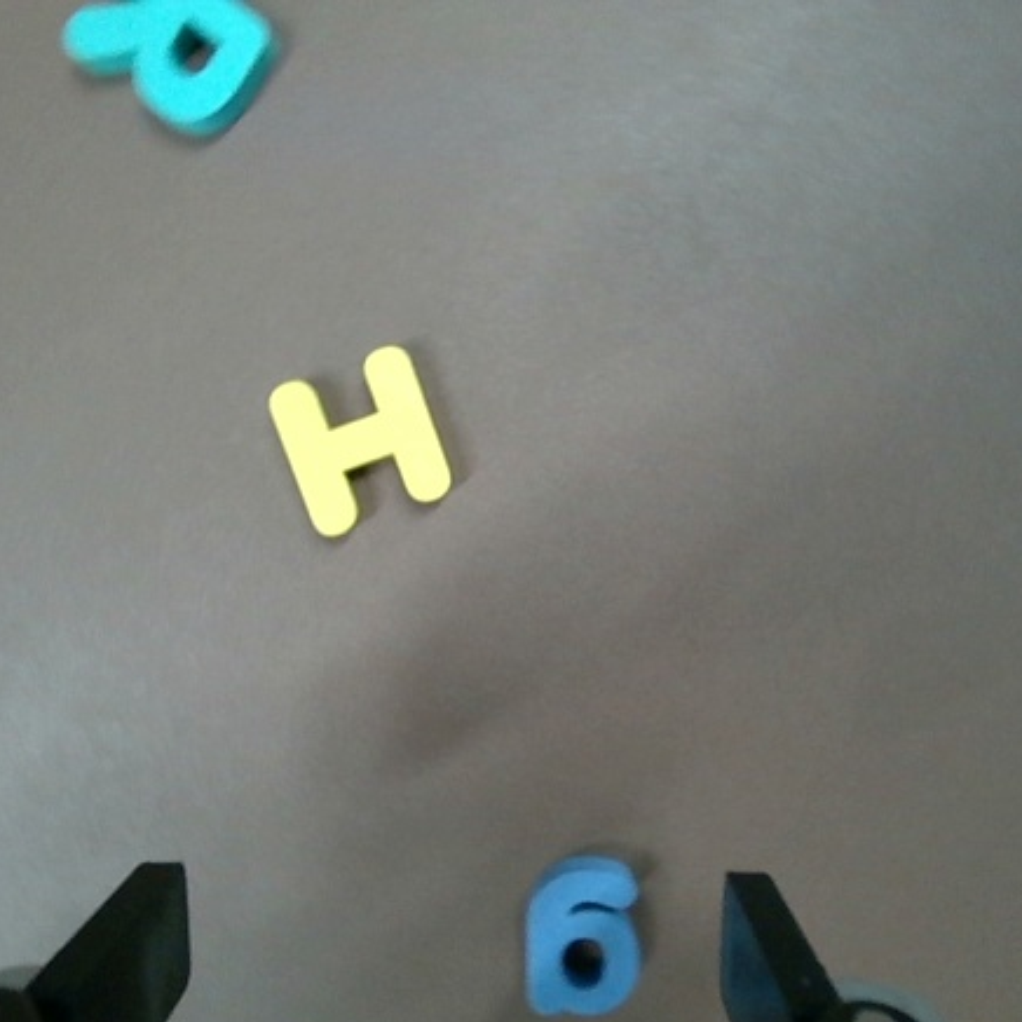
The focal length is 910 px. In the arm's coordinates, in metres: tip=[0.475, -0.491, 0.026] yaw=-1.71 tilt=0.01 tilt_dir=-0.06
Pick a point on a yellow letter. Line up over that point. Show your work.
Yellow letter: pixel (326, 451)
Spot straight below the gripper: (466, 846)
Offset right in the picture ≈ -0.025 m
Offset up in the picture ≈ 0.085 m
Picture right, in the arm's axes = (cos(yaw), sin(yaw)) = (cos(-1.71), sin(-1.71)) = (-0.139, -0.990)
Picture up, in the arm's axes = (-sin(yaw), cos(yaw)) = (0.990, -0.139)
Move = offset right · picture right + offset up · picture up = -0.025 · (-0.139, -0.990) + 0.085 · (0.990, -0.139) = (0.088, 0.013) m
New position = tip + move = (0.475, -0.491) + (0.088, 0.013) = (0.563, -0.478) m
Length of the move = √(0.088² + 0.013²) = 0.089 m
Lined up before the move (within 0.02 m)? 0.089 ≥ 0.02, so no
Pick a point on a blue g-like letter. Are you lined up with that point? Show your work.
Blue g-like letter: pixel (582, 936)
Spot straight below the gripper: (466, 846)
Offset right in the picture ≈ 0.025 m
Offset up in the picture ≈ -0.017 m
Picture right, in the arm's axes = (cos(yaw), sin(yaw)) = (cos(-1.71), sin(-1.71)) = (-0.139, -0.990)
Picture up, in the arm's axes = (-sin(yaw), cos(yaw)) = (0.990, -0.139)
Move = offset right · picture right + offset up · picture up = 0.025 · (-0.139, -0.990) + (-0.017) · (0.990, -0.139) = (-0.020, -0.022) m
New position = tip + move = (0.475, -0.491) + (-0.020, -0.022) = (0.455, -0.513) m
Length of the move = √((-0.020)² + (-0.022)²) = 0.030 m
Lined up (within 0.02 m)? 0.030 ≥ 0.02, so no
